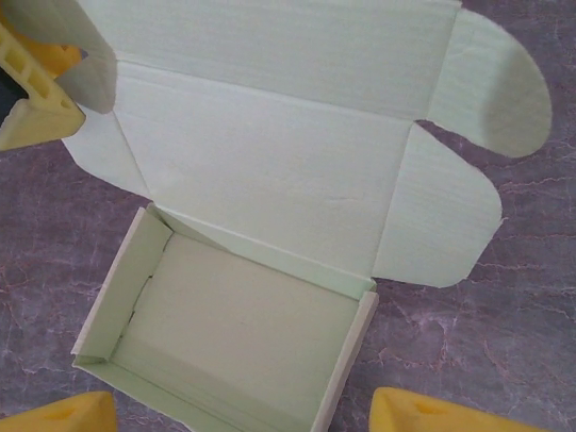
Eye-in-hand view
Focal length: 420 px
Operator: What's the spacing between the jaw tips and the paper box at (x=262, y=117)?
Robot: 10.7 centimetres
